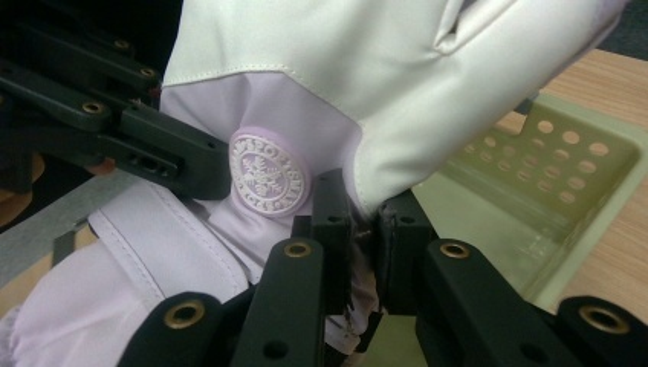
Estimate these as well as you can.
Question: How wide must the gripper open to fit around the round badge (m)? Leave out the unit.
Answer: 0.028

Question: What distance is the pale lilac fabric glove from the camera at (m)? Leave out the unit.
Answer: 0.086

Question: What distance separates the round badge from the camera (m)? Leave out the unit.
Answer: 0.097

